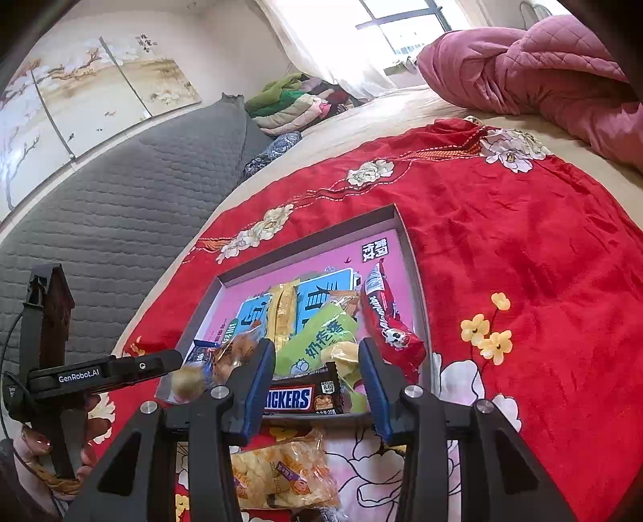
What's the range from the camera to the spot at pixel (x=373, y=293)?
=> It's about 7.4in away.
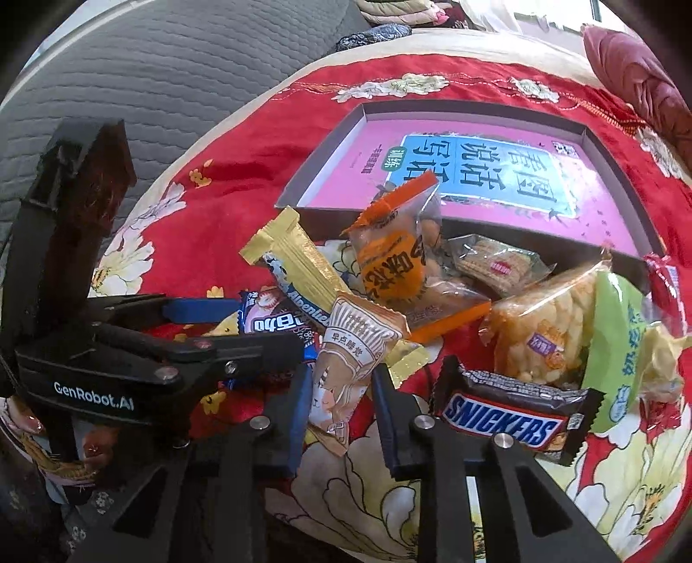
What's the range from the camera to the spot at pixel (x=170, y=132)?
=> It's about 17.3in away.
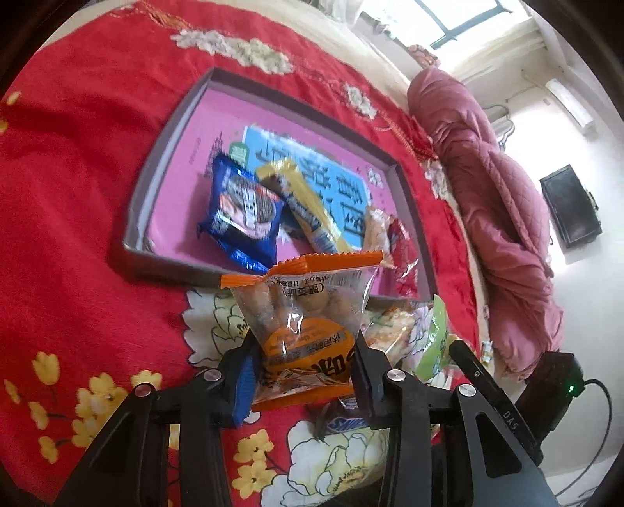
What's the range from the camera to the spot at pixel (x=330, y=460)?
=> It's about 5.5in away.
